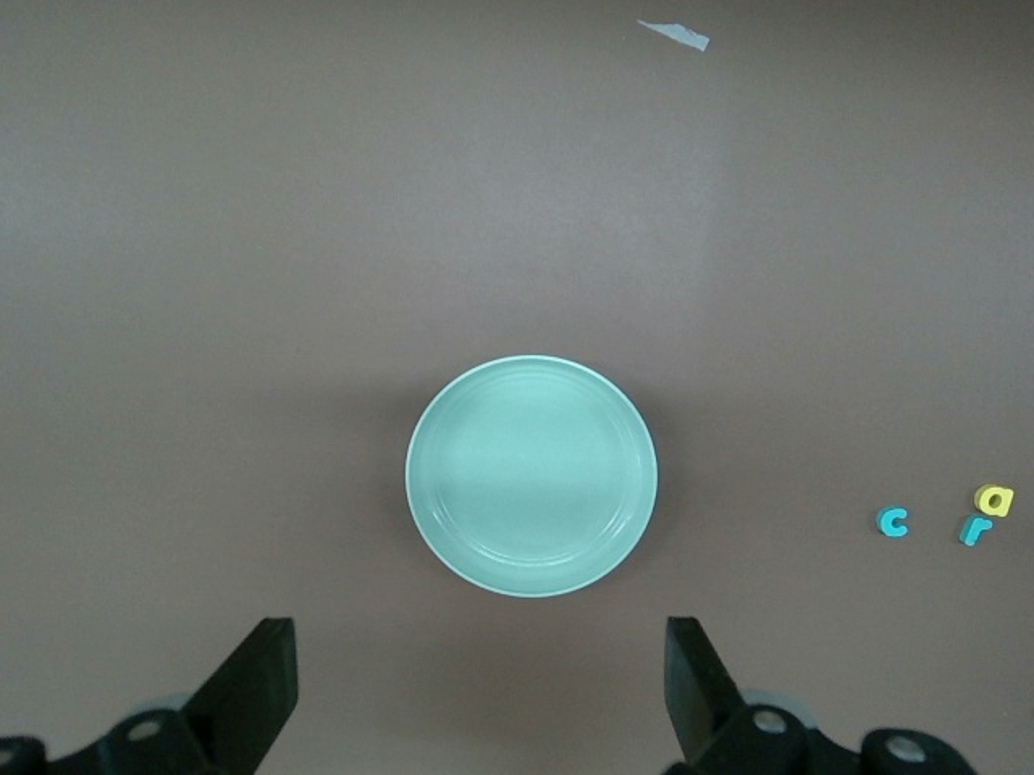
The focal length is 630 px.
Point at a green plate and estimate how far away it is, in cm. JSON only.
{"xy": [533, 460], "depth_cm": 51.0}
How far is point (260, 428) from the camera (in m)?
0.516
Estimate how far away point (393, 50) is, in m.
0.467
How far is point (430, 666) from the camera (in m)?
0.546
